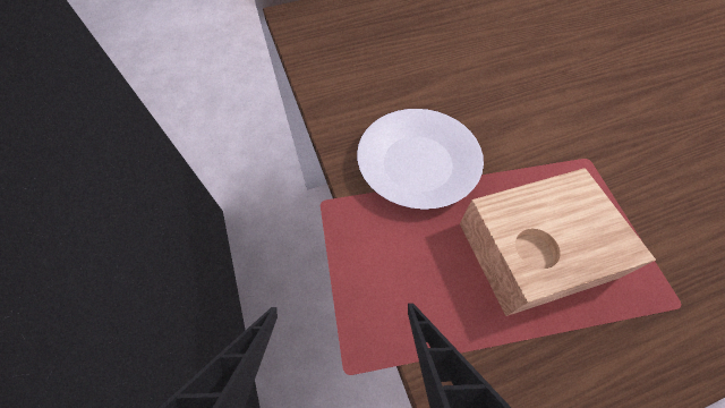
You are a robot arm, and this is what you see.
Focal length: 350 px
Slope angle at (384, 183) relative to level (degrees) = 28
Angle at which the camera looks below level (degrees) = 60
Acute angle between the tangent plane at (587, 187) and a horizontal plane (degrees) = 0
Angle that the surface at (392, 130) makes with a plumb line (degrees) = 61
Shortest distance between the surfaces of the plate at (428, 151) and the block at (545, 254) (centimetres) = 1.9
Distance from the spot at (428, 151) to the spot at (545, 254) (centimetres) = 20.3
